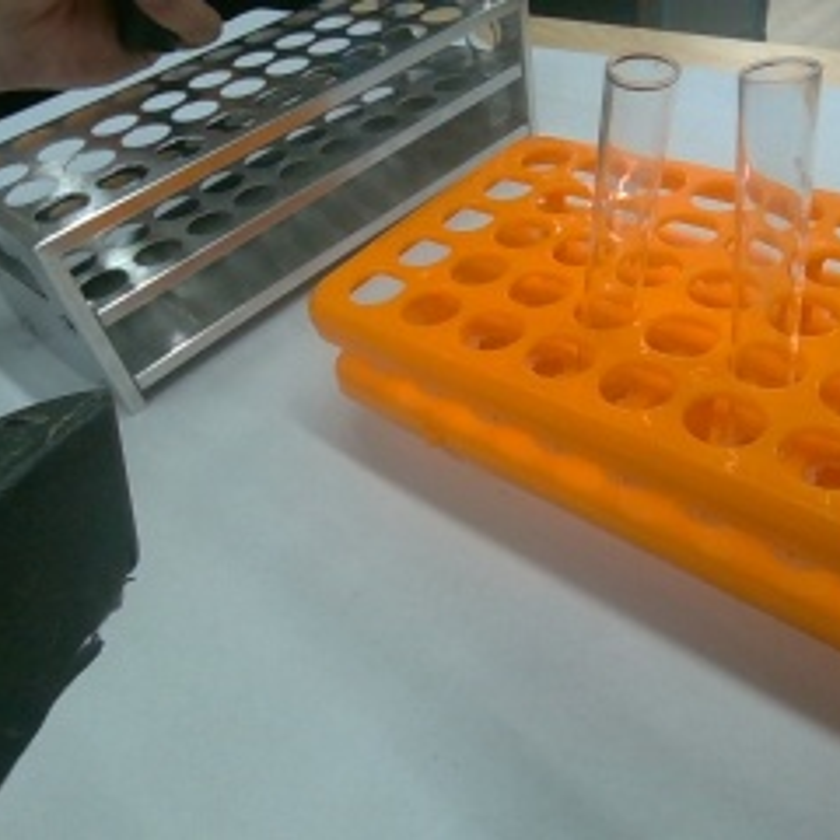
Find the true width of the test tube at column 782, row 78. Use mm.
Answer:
15 millimetres.
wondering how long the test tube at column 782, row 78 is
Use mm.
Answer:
72 millimetres.
